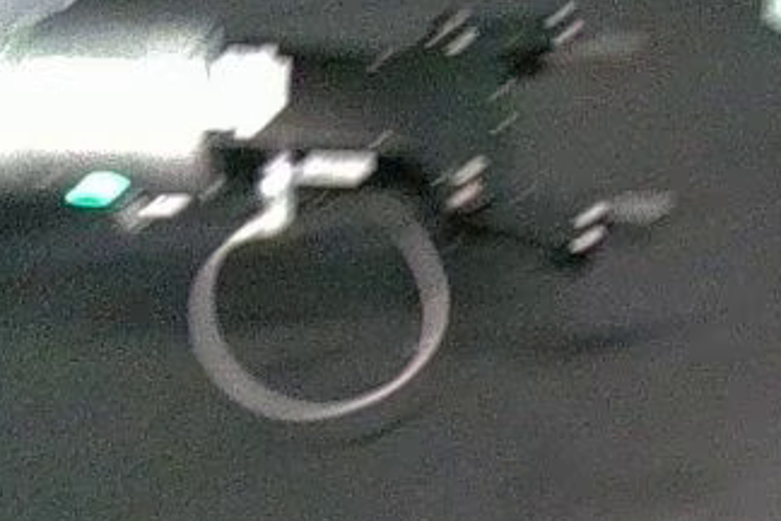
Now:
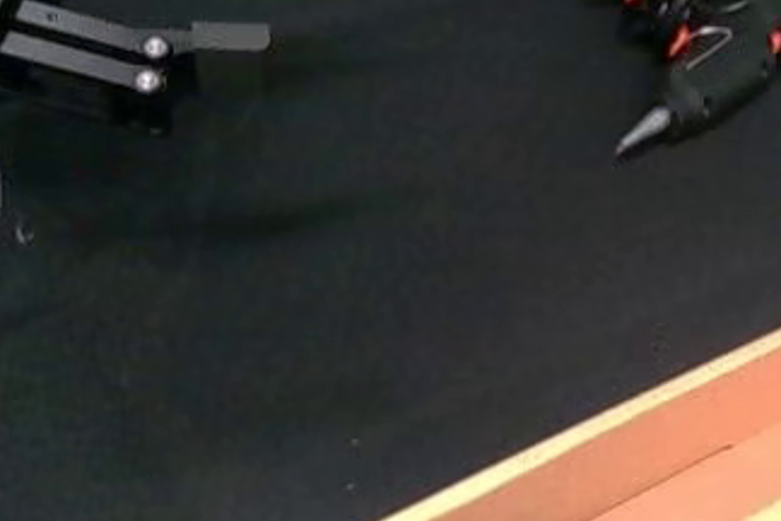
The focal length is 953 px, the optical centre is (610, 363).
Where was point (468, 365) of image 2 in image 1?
[766, 459]
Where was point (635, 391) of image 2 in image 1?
out of view
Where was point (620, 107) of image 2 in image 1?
out of view
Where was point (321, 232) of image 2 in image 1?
[633, 350]
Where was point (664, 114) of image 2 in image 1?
out of view
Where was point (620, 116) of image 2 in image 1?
out of view
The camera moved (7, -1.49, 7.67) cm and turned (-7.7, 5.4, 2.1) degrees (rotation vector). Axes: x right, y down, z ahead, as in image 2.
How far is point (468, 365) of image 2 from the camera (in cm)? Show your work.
Match in image 1: (766, 459)
Lens distortion: small
Without the rotation = (766, 459) rotated by (7.7, -5.4, -2.1) degrees = (675, 326)
Parallax in x = 675 - 468 = 207 px
Pixels from centre = 675 - 610 = 65 px
Depth = (focal length * move right - pixels from centre * move ahead) / parallax = (953 * 7 - 65 * 7.67) / 207 = (6671 - 498.55) / 207 = 6172.45 / 207 = 29.8 cm
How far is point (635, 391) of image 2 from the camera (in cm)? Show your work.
Match in image 1: out of view, so can't triangulate
Depth by eye ≈ 29.8 cm
